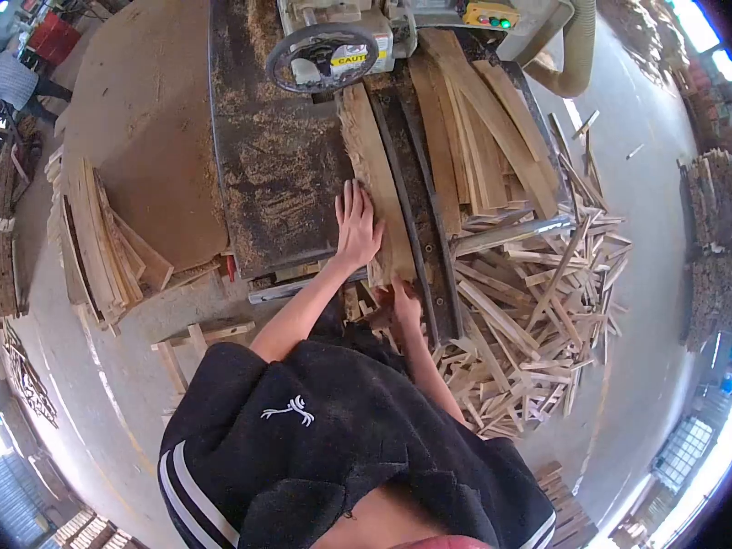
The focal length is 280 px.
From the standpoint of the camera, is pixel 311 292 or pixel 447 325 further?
pixel 447 325

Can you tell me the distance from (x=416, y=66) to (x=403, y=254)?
1.582 feet

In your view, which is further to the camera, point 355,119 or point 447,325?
point 447,325

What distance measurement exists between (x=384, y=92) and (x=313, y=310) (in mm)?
508

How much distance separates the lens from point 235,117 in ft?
1.840

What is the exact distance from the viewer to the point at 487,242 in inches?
26.84

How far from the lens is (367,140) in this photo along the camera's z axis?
1.859ft

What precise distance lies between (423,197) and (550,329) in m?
0.865

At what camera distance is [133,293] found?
53.9 cm

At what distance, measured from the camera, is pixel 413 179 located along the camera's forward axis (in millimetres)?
577

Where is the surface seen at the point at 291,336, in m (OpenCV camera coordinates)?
(-0.119, 0.100, 0.434)

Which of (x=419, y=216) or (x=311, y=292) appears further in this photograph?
(x=419, y=216)

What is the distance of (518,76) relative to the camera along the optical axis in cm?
58.6

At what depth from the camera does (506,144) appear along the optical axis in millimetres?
509

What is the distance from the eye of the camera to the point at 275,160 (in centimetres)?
58.2

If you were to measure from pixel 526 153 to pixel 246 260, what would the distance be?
0.679 metres

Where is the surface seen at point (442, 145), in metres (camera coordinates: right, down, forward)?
(0.178, -0.291, 0.576)

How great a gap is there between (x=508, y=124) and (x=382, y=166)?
30.7cm

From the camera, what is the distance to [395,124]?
558 mm

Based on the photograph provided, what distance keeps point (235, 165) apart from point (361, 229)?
1.128ft

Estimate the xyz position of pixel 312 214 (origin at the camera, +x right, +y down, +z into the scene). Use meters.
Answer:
(-0.116, -0.132, 0.602)
